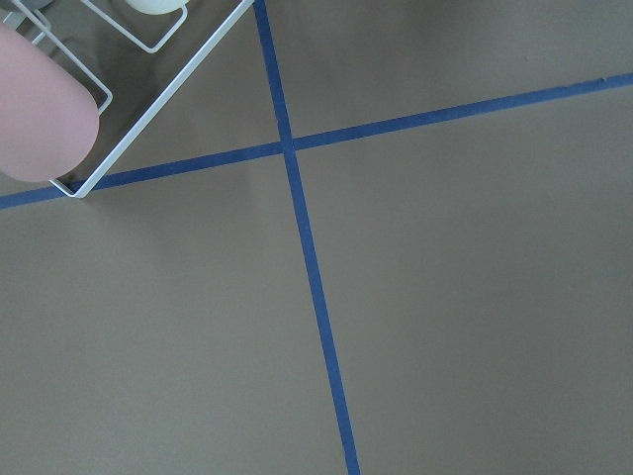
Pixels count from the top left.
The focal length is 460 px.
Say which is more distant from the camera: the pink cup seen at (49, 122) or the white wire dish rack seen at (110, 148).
white wire dish rack

